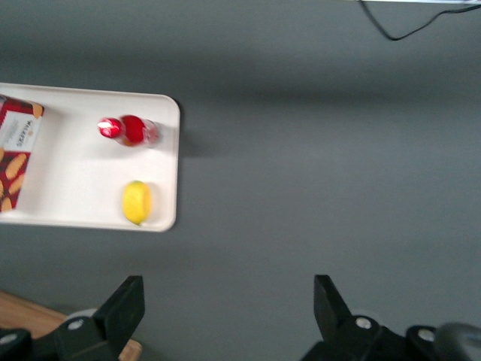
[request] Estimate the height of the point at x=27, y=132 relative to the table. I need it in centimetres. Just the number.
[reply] 2.5
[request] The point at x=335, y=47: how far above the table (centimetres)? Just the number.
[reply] 0.0
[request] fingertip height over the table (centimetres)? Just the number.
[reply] 43.7
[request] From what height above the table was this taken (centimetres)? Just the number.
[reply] 58.8
